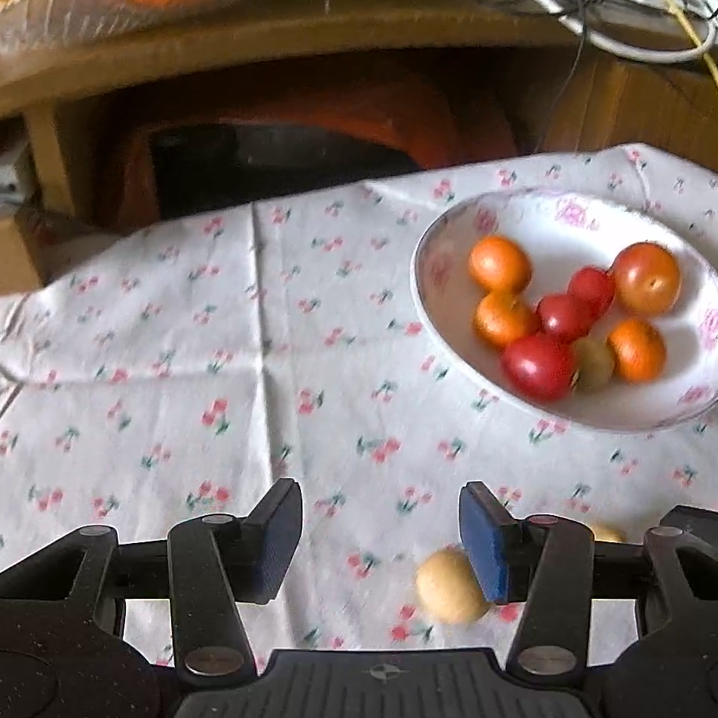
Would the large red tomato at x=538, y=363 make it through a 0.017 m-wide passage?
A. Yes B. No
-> B.
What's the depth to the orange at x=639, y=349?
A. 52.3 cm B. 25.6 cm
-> B.
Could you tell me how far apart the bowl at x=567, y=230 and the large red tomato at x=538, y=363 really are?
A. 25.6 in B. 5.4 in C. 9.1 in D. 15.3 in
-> B.
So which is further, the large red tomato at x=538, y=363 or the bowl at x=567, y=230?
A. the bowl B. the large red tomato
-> A.
